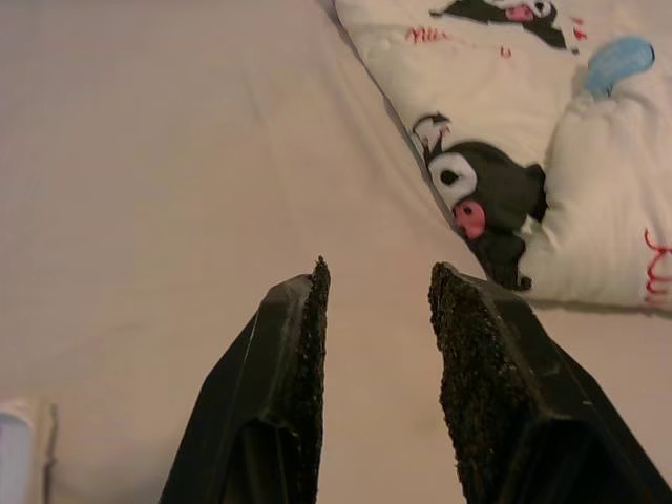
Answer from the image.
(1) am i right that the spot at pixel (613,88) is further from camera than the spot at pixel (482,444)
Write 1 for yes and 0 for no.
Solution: 1
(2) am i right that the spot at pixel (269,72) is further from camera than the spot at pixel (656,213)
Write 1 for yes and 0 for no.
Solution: 1
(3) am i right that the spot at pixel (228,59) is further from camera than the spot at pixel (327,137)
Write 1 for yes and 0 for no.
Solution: 1
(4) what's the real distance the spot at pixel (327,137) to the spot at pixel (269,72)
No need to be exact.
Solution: about 16 centimeters
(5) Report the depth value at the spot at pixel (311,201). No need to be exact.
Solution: about 46 centimeters
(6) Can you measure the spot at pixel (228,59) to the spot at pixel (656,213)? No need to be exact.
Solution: about 56 centimeters
